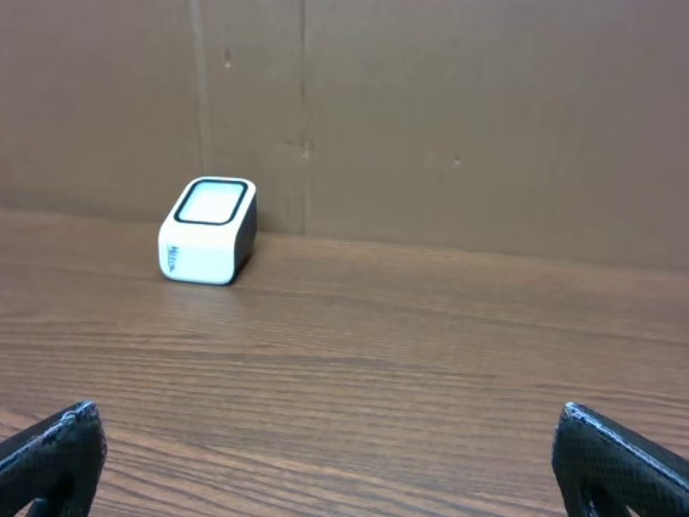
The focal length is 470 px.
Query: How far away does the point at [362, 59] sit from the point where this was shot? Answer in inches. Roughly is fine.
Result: 22 inches from the camera.
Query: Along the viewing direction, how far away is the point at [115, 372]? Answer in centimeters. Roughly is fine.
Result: That's 38 centimeters.
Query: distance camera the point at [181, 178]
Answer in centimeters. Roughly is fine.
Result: I'd estimate 66 centimeters.
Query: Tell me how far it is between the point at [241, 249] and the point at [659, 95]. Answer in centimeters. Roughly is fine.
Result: It's about 49 centimeters.
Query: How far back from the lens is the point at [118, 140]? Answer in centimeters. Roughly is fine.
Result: I'd say 66 centimeters.
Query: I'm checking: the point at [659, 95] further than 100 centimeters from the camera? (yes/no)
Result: No
